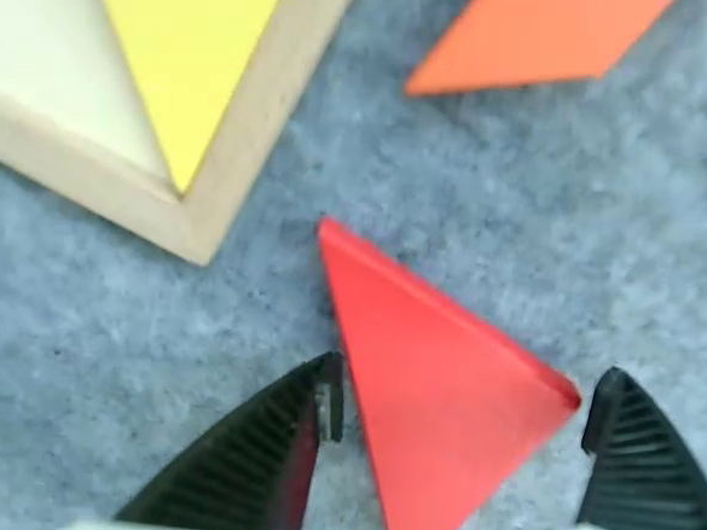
Input: does the tray at <258, 127> sit further than 5 inches away from the lens
Output: No
Input: At what distance from the camera does the red triangle at <427, 345> appear? A rough figure will do.
Output: 4 inches
Input: Looking at this photo, what's the depth of the surface at <214, 348>? A rough figure will do.
Output: 5 inches
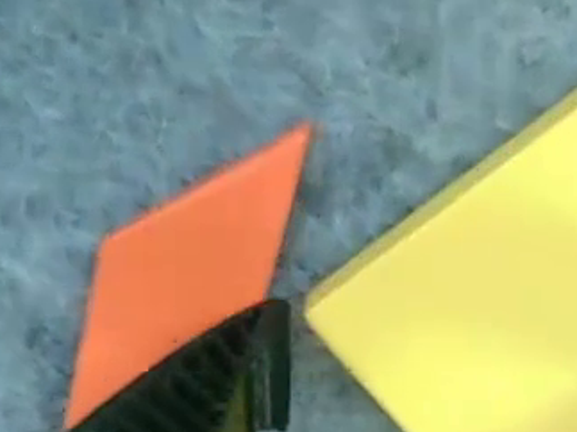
Input: does the surface at <183, 252> sit further than 3 inches away from the lens
Output: Yes
Input: At what distance from the camera does the orange parallelogram at <186, 272> appear? A rough figure will do.
Output: 5 inches
Input: Looking at this photo, what's the depth of the yellow triangle at <535, 297>? A rough figure will do.
Output: 4 inches
